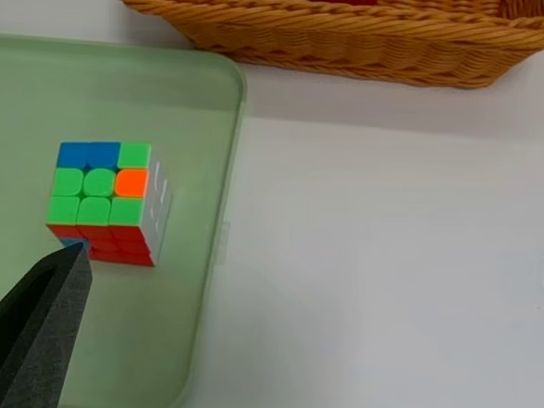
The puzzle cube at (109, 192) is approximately 0.072 m in width.
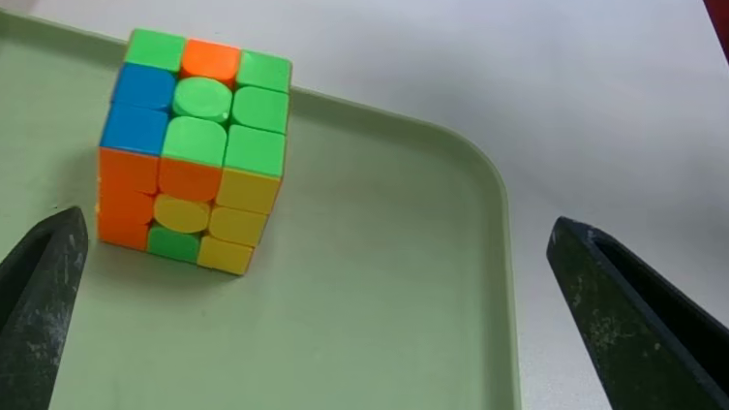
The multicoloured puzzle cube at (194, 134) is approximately 0.055 m in width.
